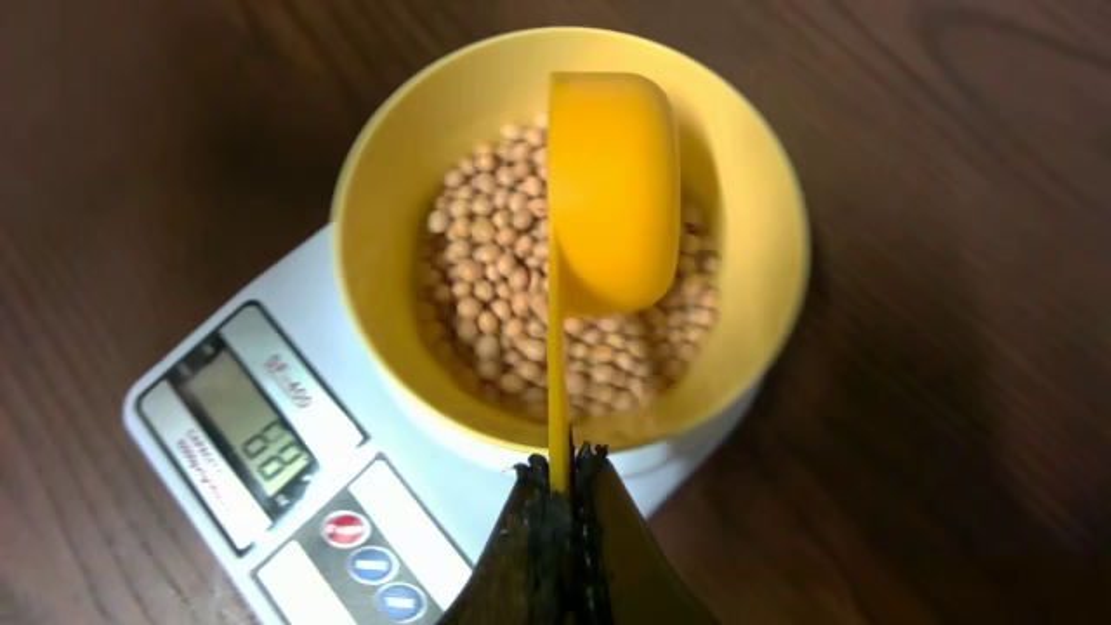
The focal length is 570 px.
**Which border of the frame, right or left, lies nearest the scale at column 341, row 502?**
left

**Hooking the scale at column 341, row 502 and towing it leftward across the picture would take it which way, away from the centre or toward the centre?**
away from the centre

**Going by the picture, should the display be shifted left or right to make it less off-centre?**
right

